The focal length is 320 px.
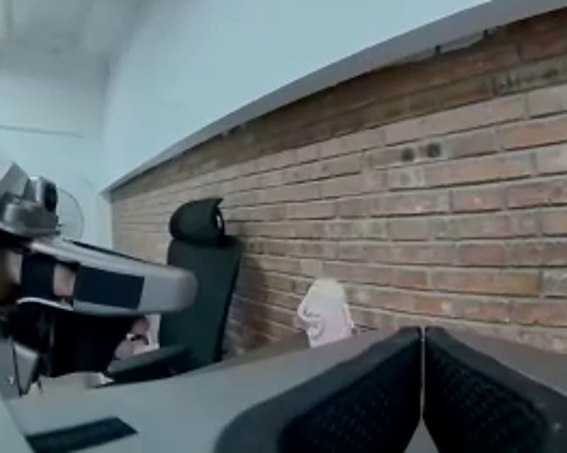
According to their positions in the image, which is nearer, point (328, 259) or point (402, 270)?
point (402, 270)

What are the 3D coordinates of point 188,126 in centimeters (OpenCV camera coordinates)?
(-42.4, -41.3, 145.2)

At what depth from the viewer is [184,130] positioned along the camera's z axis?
1.499 metres

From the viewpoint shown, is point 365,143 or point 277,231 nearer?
point 365,143

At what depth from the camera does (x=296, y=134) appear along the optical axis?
103.8cm

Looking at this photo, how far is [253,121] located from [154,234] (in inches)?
59.66

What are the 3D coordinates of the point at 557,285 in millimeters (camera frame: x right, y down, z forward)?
(467, 132, 442)

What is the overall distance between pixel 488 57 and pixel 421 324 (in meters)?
0.621

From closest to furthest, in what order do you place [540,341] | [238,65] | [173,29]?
[540,341] → [238,65] → [173,29]

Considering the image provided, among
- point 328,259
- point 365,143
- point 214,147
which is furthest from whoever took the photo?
point 214,147

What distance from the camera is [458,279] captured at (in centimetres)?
61.5

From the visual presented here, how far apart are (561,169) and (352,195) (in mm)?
526

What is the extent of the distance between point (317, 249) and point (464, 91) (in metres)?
0.605

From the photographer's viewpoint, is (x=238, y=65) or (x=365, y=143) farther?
(x=238, y=65)

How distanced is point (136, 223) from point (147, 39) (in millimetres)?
1456

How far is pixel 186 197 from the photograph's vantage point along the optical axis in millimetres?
1877

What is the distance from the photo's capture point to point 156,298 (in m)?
0.204

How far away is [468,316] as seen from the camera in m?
0.600

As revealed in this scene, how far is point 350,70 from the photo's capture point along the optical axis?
2.383ft

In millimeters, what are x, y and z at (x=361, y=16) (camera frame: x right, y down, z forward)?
(137, -459, 615)

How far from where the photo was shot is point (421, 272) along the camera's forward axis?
690mm

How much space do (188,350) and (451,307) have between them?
0.735 meters

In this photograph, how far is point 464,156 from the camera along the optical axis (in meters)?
0.575
